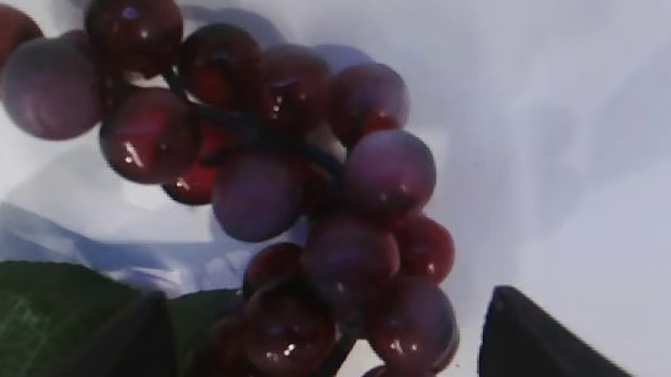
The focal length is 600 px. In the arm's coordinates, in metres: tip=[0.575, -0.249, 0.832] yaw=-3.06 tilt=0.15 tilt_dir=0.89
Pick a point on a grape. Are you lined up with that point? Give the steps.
Grape: pixel (304, 278)
Spot straight below the gripper: (323, 305)
Gap right in the image ≈ -0.003 m
Gap up in the image ≈ 0.007 m
Image right, in the arm's axes = (cos(yaw), sin(yaw)) = (cos(-3.06), sin(-3.06)) = (-0.997, -0.082)
Image up, in the arm's axes = (-sin(yaw), cos(yaw)) = (0.082, -0.997)
Move = gap right × image right + gap up × image up = -0.003 × (-0.997, -0.082) + 0.007 × (0.082, -0.997) = (0.004, -0.007) m
New position = tip + move = (0.575, -0.249) + (0.004, -0.007) = (0.579, -0.256) m
Length of the move = √(0.004² + (-0.007)²) = 0.008 m
Lined up (within 0.02 m)? 0.008 < 0.02, so yes
